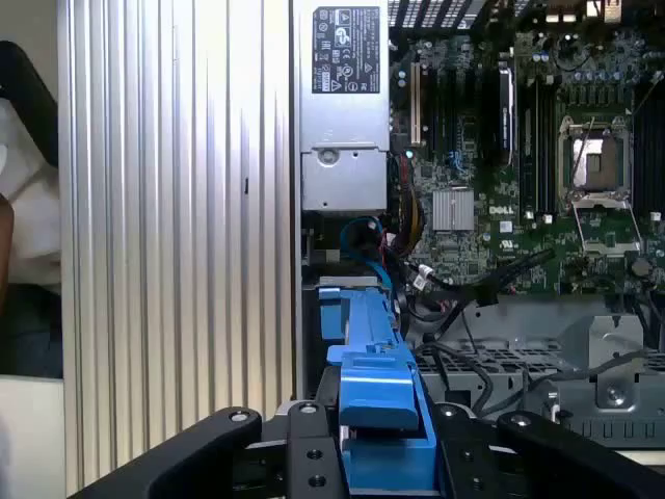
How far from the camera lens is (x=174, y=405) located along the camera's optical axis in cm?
47.7

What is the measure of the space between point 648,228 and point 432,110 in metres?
0.27

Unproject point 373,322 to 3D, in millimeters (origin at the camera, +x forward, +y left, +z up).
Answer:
(190, -19, -32)

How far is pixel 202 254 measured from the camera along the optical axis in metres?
0.47

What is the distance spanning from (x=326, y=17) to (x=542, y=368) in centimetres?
35.6

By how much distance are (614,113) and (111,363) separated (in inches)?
24.86

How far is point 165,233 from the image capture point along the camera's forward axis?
474mm

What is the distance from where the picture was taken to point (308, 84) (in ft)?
0.98

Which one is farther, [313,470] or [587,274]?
[587,274]

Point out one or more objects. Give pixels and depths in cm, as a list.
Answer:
- blue carrier (380, 399): 10.8 cm

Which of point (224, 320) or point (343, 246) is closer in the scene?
point (343, 246)

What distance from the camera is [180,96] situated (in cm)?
47.0

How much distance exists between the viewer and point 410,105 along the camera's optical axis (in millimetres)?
434

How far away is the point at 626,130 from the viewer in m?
0.44

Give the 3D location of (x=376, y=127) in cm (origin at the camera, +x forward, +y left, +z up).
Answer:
(30.0, -3.2, 9.2)

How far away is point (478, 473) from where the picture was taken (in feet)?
0.28

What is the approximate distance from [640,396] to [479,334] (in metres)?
0.15
